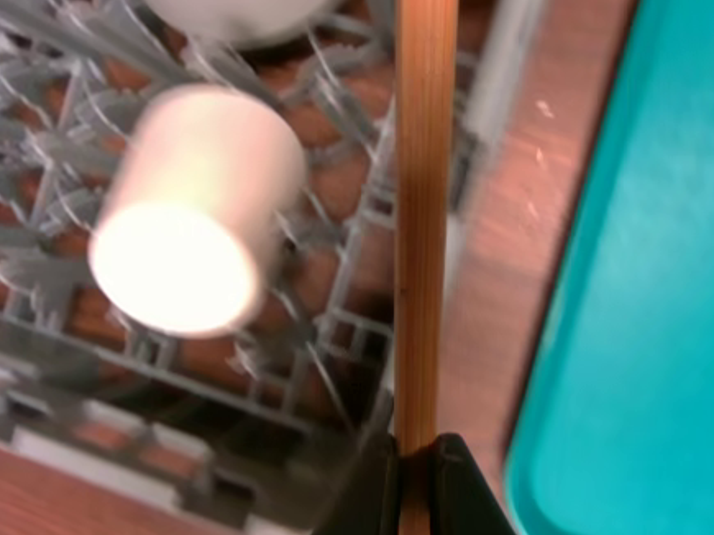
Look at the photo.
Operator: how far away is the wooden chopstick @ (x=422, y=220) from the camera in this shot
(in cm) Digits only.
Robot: 7.6
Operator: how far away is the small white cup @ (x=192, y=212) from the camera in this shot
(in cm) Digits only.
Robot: 17.8
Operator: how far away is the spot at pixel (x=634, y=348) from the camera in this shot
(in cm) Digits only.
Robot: 26.7
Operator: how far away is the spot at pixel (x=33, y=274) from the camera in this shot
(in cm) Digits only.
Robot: 28.9
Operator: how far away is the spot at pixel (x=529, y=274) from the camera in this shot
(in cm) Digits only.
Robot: 27.9
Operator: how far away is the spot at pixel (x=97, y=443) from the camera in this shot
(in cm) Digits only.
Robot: 21.8
